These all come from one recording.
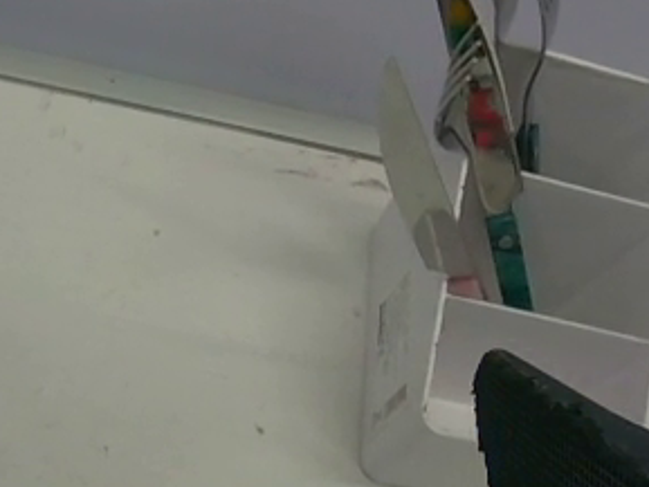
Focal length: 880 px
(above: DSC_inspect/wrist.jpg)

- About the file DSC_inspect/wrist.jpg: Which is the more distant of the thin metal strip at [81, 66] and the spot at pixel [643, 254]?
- The thin metal strip at [81, 66], it's more distant.
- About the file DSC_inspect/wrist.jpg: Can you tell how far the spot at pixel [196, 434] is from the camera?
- Around 37.8 cm.
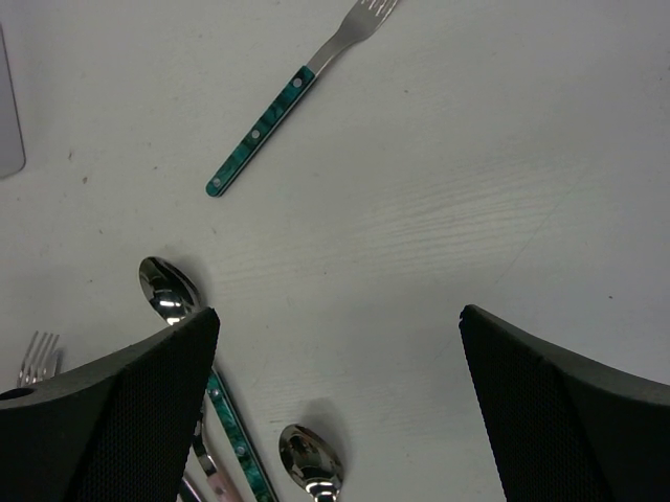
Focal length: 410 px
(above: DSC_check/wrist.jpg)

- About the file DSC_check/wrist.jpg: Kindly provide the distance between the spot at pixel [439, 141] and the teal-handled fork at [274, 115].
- Roughly 11.5 cm in a straight line.
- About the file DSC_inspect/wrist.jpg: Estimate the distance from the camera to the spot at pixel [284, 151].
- Its depth is about 47.6 cm.
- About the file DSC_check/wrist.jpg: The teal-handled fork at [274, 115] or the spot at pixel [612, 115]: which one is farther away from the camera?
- My answer is the teal-handled fork at [274, 115].
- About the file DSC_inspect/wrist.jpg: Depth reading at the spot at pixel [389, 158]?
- Its depth is about 28.6 cm.
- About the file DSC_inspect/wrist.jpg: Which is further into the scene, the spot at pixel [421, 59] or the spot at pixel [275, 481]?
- The spot at pixel [421, 59] is deeper.
